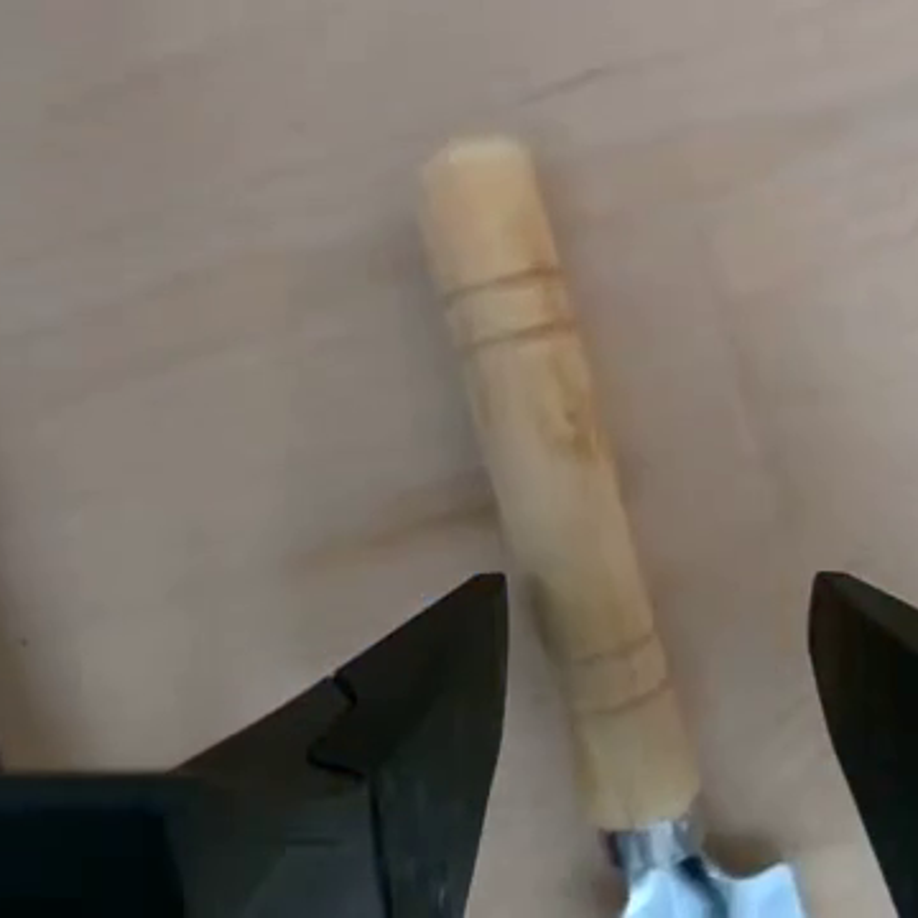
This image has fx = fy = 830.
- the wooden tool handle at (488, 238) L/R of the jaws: left
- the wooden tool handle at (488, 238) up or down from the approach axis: up
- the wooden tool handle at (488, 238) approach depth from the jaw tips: 0.02 m
